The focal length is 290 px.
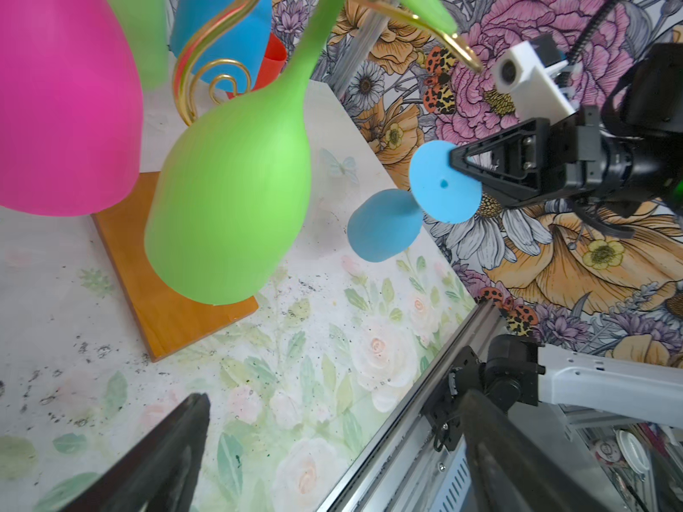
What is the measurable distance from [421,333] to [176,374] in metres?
0.404

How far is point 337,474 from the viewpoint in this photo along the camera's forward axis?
0.348 meters

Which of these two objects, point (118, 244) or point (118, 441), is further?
point (118, 244)

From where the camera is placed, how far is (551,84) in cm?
26.0

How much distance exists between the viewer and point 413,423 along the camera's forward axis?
44.3 cm

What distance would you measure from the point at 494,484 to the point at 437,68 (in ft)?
2.654

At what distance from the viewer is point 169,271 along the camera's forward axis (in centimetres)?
15.6

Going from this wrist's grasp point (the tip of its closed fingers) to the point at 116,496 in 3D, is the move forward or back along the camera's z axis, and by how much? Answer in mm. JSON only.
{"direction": "back", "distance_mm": 39}

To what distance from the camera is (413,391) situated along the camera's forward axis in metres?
0.471

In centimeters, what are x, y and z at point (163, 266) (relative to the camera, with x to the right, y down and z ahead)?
(-9.8, 0.5, 15.6)

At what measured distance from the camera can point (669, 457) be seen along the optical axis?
0.829 metres

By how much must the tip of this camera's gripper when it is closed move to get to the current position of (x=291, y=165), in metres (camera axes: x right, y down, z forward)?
(-0.020, -0.086, 0.034)

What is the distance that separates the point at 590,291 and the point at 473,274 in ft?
0.768

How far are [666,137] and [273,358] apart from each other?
1.455ft

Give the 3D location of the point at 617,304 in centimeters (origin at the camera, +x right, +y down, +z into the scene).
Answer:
(56.2, 9.1, 60.1)

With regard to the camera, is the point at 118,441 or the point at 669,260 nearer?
the point at 118,441

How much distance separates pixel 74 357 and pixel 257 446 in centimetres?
19.3

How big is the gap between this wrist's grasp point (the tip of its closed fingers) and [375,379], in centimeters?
36.9

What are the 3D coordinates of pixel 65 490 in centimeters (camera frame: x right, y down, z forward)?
(-21.5, 17.1, 22.7)

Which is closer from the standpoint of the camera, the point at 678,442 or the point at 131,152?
the point at 131,152

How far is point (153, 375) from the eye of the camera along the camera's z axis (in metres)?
0.290

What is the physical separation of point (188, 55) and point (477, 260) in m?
0.748

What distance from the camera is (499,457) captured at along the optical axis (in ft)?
0.268

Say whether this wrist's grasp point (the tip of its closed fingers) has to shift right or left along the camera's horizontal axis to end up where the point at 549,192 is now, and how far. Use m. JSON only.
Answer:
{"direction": "right", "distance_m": 0.179}

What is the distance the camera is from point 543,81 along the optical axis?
263 mm

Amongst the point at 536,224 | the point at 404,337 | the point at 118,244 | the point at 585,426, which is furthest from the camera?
the point at 585,426

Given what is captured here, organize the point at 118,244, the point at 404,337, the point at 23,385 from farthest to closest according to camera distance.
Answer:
the point at 404,337 → the point at 118,244 → the point at 23,385
